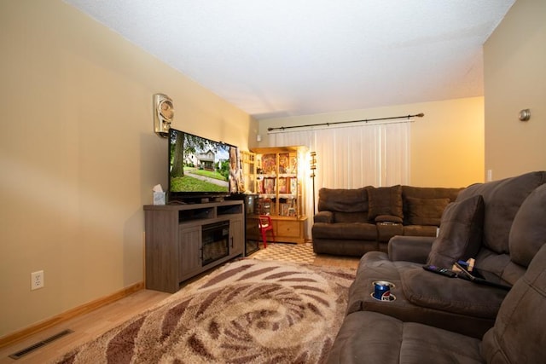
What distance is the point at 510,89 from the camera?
1.95m

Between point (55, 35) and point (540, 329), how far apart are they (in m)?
2.86

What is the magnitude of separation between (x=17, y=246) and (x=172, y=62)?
85.2 inches

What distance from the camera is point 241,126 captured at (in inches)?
174

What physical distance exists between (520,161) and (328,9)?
1.85 metres

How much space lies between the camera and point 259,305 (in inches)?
74.7

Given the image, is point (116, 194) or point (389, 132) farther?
point (389, 132)

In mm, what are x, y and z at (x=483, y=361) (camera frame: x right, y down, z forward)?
(601, 512, 711)

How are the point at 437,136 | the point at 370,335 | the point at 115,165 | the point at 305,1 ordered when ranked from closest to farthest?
the point at 370,335 < the point at 305,1 < the point at 115,165 < the point at 437,136

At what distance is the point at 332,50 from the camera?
2547 millimetres

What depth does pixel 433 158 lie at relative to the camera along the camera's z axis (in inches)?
161

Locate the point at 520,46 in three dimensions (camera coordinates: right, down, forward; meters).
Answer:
(1.81, -0.99, 1.82)

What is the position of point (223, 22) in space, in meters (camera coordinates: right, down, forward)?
(-0.42, -1.34, 2.10)

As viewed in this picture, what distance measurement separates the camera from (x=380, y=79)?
3238 mm

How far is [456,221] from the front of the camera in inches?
54.7

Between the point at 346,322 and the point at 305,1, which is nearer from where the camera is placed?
the point at 346,322

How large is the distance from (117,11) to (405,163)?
4242mm

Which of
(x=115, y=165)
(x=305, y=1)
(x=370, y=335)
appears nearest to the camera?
(x=370, y=335)

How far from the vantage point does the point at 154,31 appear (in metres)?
2.22

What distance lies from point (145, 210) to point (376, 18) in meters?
2.71

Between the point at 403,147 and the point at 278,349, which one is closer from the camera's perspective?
the point at 278,349

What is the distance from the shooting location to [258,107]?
14.2 ft

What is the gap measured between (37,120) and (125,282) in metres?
1.49
